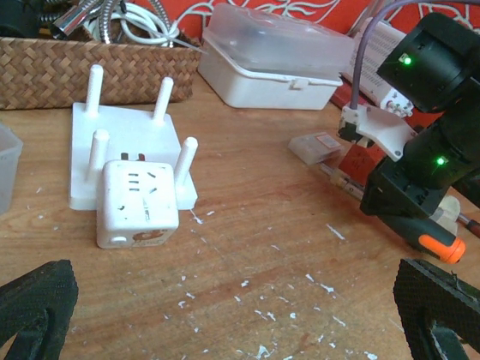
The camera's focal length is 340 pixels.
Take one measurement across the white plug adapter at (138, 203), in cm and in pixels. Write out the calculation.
True size: about 7.2 cm
Endpoints: (138, 161), (138, 246)
Apparent size = 246 - 161 = 85 px
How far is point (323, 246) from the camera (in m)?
0.377
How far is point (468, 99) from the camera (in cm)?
27.2
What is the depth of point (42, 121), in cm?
37.6
